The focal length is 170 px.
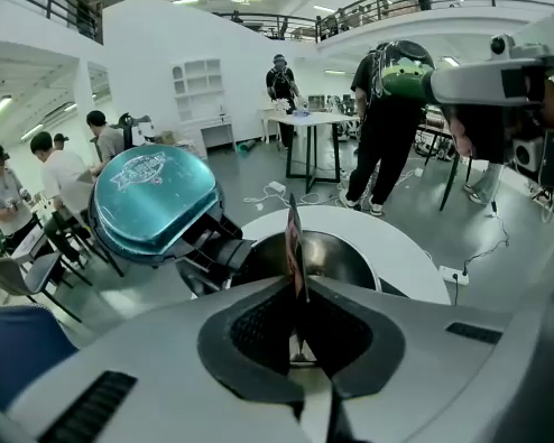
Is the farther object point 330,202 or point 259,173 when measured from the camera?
point 259,173

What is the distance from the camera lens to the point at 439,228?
118.9 cm

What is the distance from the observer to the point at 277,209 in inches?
69.85

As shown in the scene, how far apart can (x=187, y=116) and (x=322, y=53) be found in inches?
197.41

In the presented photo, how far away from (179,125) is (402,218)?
393.5 cm

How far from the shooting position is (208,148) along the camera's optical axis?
3.802 meters

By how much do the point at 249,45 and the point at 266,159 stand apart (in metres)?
2.882

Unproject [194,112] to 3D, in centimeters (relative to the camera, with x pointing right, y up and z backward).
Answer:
(-182.6, 224.7, -302.2)

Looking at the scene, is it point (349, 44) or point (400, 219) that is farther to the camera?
point (349, 44)

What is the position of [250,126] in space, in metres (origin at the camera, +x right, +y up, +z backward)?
(-0.684, 2.291, -3.713)

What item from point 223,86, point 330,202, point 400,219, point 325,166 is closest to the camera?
point 400,219

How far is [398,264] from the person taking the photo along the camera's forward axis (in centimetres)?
34.5

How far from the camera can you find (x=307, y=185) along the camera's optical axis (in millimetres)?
1975

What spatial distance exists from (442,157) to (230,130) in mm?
4455

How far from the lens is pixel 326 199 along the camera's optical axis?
1.827m

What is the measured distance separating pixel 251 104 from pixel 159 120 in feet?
6.858

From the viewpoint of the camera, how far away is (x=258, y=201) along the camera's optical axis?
75.83 inches

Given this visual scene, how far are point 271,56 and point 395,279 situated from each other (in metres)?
4.948

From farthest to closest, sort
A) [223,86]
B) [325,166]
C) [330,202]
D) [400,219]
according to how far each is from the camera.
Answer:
[223,86] → [325,166] → [330,202] → [400,219]

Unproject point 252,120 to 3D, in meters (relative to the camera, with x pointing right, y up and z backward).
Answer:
(-0.631, 2.420, -3.660)

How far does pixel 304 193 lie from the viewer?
195.6 centimetres

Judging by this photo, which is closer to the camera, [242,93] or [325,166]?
[325,166]

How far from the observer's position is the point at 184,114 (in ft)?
9.752
